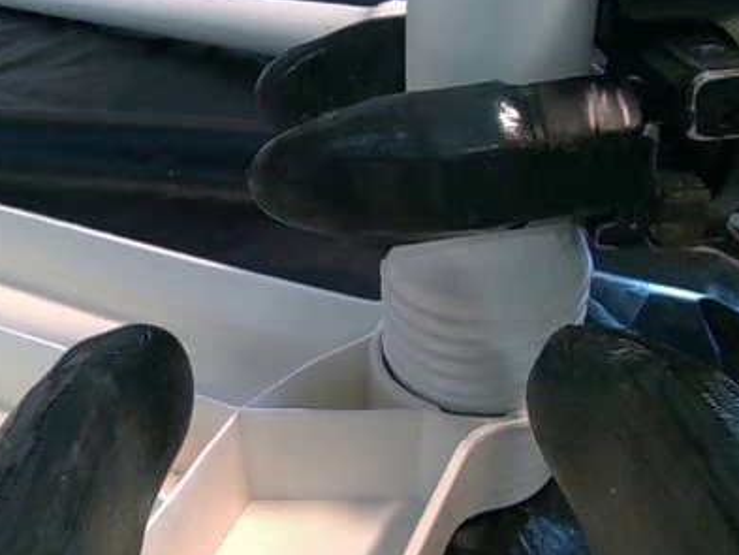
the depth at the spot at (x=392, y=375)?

18.5 centimetres

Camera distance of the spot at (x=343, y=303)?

20.5 centimetres

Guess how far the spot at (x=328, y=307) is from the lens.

20.7 centimetres

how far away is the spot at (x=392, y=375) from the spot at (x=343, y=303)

2.9 centimetres

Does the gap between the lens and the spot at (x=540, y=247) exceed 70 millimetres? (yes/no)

Yes

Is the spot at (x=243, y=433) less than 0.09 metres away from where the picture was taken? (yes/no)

No

